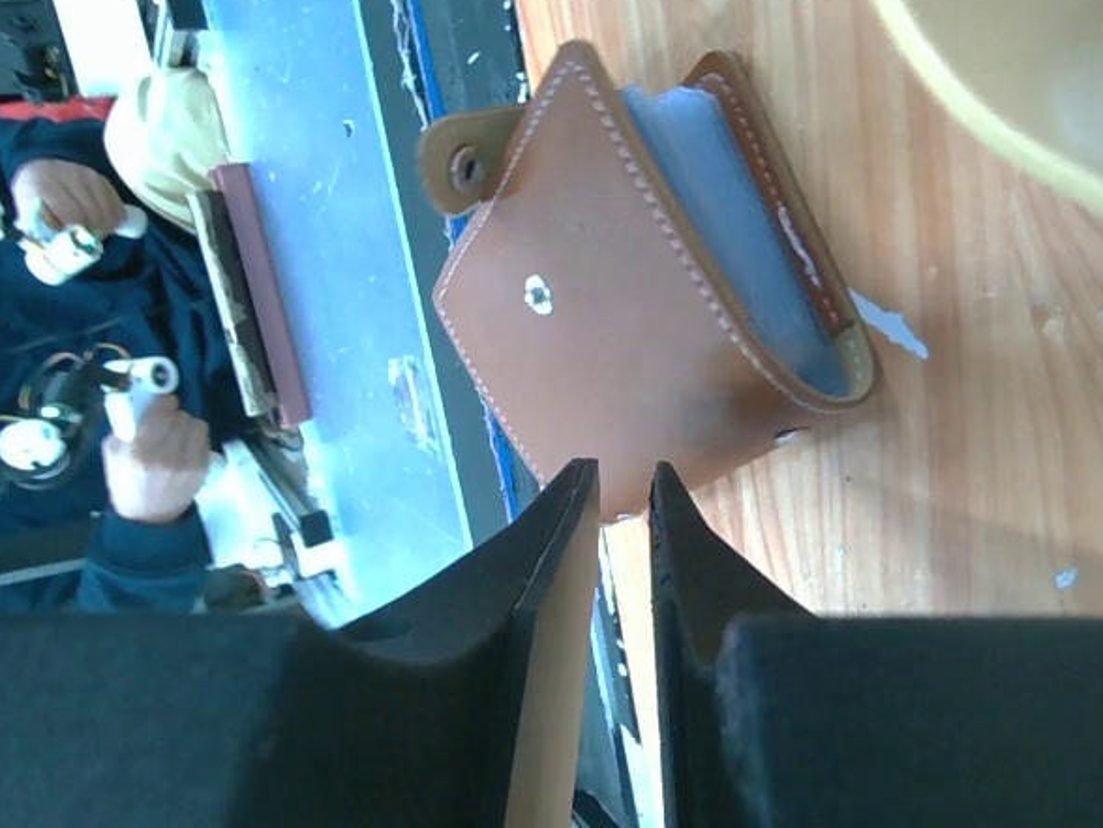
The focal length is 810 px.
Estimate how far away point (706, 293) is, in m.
0.132
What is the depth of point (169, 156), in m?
0.703
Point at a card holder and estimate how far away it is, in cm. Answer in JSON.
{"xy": [627, 359], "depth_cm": 15.8}
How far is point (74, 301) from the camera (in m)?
0.938
